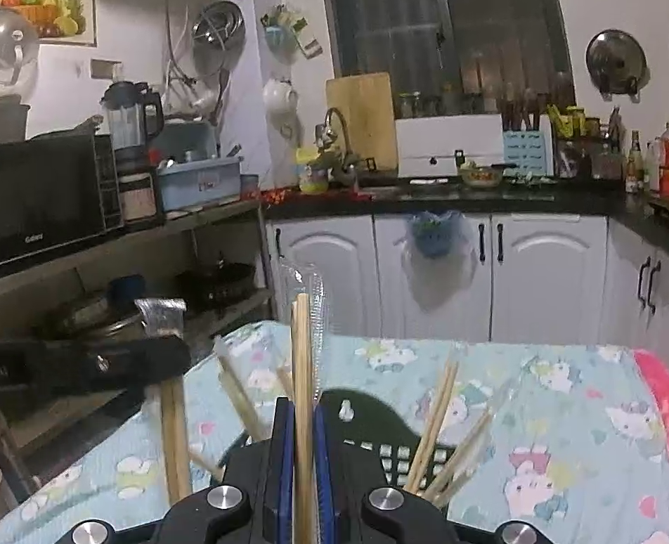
The depth of the point at (410, 305) is 1.56 meters.
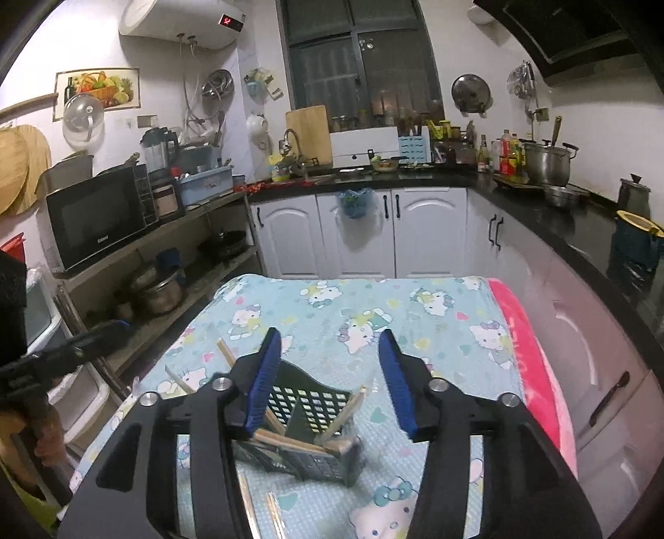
The depth of the point at (430, 137) is 1.50 meters.
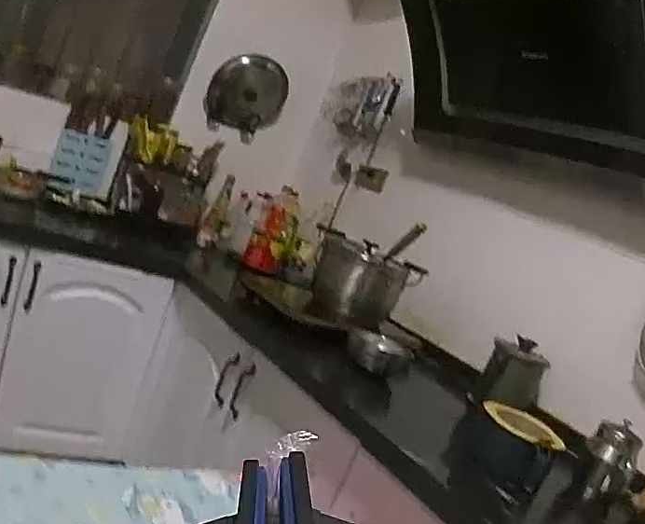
The depth of the point at (212, 420) is 1.23 meters.
